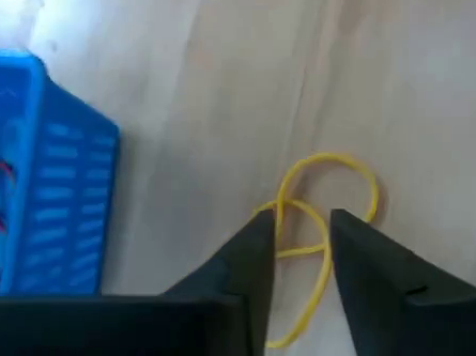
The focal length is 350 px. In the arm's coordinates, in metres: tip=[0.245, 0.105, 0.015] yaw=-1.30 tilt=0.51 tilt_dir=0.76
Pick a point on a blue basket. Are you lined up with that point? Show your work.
Blue basket: pixel (2, 109)
Where the gripper would land: (319, 221)
Offset right in the image: about -0.141 m
Offset up in the image: about 0.050 m
Image right, in the arm's axes = (cos(yaw), sin(yaw)) = (cos(-1.30), sin(-1.30)) = (0.267, -0.964)
Image up, in the arm's axes = (-sin(yaw), cos(yaw)) = (0.964, 0.267)
Move = offset right * image right + offset up * image up = -0.141 * (0.267, -0.964) + 0.050 * (0.964, 0.267) = (0.011, 0.149) m
Goal = tip + move = (0.245, 0.105) + (0.011, 0.149) = (0.256, 0.254) m
Distance to move = sqrt(0.011^2 + 0.149^2) = 0.149 m
Lined up (within 0.02 m)? 0.149 >= 0.02, so no
